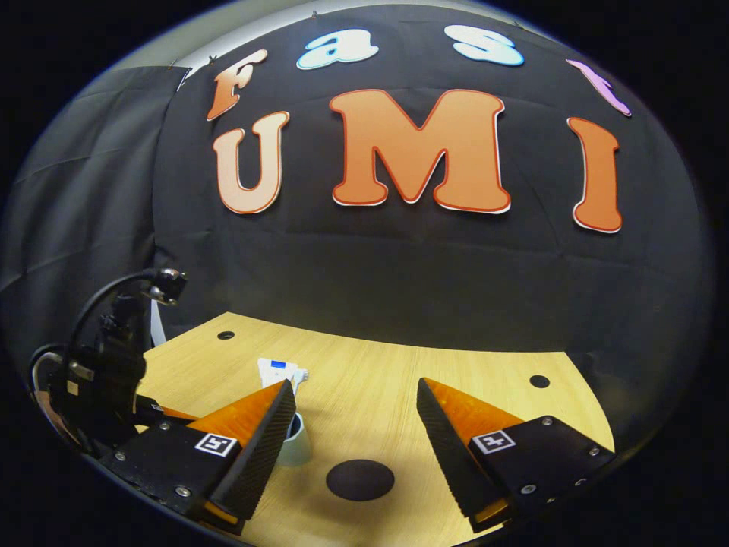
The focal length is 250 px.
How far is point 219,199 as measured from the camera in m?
0.63

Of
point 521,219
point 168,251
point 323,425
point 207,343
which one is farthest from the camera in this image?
point 168,251

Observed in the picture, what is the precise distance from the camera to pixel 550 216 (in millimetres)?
363

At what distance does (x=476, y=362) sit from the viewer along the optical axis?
49.4 centimetres

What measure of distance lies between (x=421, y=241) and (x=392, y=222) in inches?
2.83

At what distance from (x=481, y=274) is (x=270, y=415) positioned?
1.541ft

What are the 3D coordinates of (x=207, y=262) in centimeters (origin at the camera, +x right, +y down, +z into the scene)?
(-53.2, -4.7, 70.2)

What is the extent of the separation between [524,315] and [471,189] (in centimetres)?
32.6

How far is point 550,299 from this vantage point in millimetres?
416

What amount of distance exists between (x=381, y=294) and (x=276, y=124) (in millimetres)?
557

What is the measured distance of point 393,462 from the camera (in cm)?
24.4

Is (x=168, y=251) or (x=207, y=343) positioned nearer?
(x=207, y=343)

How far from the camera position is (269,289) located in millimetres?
671

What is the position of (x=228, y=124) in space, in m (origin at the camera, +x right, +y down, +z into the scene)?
(-0.402, -0.522, 0.521)

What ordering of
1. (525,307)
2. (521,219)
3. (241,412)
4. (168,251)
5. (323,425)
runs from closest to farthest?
(241,412), (323,425), (521,219), (525,307), (168,251)

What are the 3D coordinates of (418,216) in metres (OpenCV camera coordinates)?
(0.107, -0.129, 0.462)

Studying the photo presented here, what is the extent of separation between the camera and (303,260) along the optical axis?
23.40 inches

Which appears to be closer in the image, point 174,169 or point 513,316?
point 513,316

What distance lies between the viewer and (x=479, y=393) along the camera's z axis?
0.39 m

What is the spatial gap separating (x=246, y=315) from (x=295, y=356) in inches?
13.03

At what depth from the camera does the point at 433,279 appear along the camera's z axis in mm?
499

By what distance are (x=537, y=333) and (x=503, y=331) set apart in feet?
0.30

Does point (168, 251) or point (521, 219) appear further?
point (168, 251)
